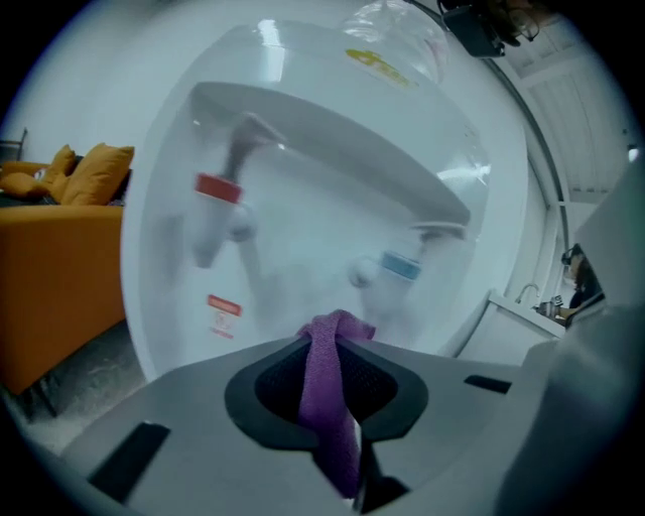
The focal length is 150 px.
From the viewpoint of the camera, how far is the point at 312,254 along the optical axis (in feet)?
0.40

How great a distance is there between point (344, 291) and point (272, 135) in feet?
0.45

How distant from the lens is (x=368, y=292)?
0.14 m

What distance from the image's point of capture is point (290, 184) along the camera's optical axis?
10.4 cm

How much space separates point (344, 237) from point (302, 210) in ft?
0.13

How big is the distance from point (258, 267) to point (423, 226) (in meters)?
0.15

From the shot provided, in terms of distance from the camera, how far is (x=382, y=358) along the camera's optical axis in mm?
68

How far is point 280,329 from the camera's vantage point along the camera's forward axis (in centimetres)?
13.1

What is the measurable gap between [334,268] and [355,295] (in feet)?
0.11

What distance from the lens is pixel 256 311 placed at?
124 mm

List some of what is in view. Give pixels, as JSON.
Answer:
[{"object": "red-capped tap", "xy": [213, 213]}, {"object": "purple knitted cloth", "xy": [325, 403]}, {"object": "orange fabric sofa", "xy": [49, 272]}, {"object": "blue-capped tap", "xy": [391, 272]}, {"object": "white plastic water dispenser", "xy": [302, 131]}]

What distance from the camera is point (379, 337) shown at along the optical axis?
144 millimetres

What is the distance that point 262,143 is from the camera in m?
0.09

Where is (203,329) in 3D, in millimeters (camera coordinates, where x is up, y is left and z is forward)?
(-69, 119, 120)

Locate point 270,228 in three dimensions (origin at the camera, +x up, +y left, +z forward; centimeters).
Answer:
(2.4, 4.0, 11.1)

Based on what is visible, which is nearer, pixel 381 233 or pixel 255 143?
pixel 255 143

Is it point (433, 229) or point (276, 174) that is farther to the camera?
point (433, 229)
